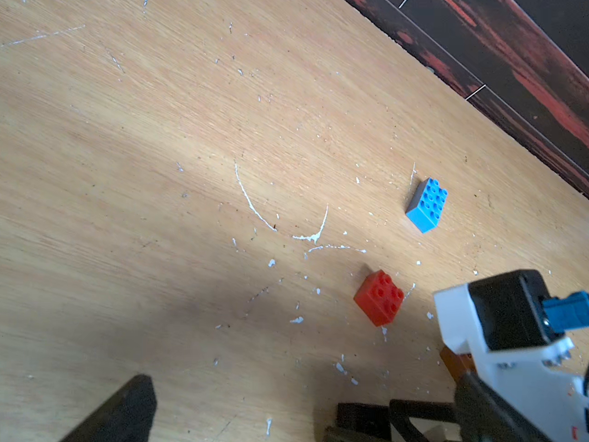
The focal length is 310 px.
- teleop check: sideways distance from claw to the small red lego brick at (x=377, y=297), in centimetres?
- 6.8 cm to the right.
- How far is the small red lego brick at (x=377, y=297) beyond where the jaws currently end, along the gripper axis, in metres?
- Roughly 0.141 m.
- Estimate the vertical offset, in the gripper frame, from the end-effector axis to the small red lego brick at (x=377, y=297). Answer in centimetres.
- 9.0 cm down.
